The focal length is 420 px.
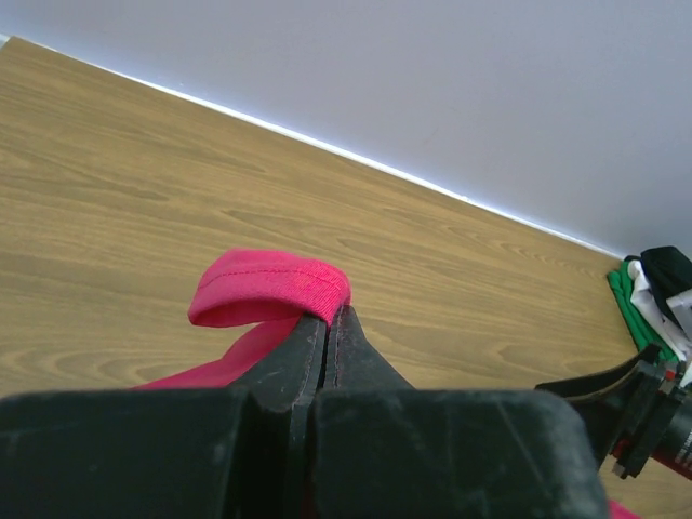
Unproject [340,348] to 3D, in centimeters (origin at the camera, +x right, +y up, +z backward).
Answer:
(-0.2, -2.0, -10.0)

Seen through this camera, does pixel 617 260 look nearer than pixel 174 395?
No

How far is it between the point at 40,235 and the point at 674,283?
2.473ft

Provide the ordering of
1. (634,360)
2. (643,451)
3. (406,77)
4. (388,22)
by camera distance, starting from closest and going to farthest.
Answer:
(643,451) → (634,360) → (388,22) → (406,77)

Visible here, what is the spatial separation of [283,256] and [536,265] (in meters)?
0.538

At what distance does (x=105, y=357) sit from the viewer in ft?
0.959

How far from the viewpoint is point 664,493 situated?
0.465 meters

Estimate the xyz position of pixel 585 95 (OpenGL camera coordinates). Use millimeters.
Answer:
(279, 201, -494)

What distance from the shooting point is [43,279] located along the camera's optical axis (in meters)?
0.302

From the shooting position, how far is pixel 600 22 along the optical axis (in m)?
0.426

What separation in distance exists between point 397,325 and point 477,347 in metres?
0.101

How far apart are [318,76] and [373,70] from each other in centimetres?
6.1

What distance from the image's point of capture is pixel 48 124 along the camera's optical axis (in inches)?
14.71

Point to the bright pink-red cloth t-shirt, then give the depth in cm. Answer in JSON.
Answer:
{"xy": [269, 287], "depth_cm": 13.5}

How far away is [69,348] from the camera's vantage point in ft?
0.936

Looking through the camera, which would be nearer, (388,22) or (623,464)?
(623,464)

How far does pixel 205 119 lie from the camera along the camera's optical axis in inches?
18.31

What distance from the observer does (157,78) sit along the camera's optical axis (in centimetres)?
46.0
